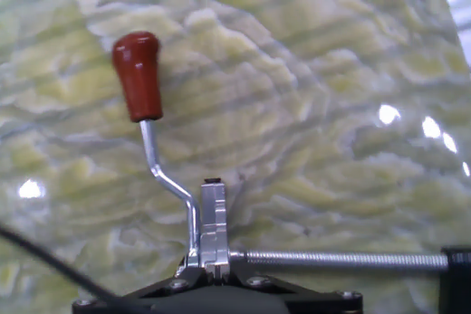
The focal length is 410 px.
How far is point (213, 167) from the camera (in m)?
0.398
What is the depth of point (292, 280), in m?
0.396
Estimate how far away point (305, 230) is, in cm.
39.5
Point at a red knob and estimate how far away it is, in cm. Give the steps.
Position in the image: (135, 51)
Edges: (135, 33), (139, 121)
Size in the image = √((139 − 135)² + (121 − 33)²) = 88 px
Physical size ≈ 7.4 cm
Distance from the camera = focal length × physical size ÷ size in the image = 410 × 7.4 ÷ 88 = 34.5 cm
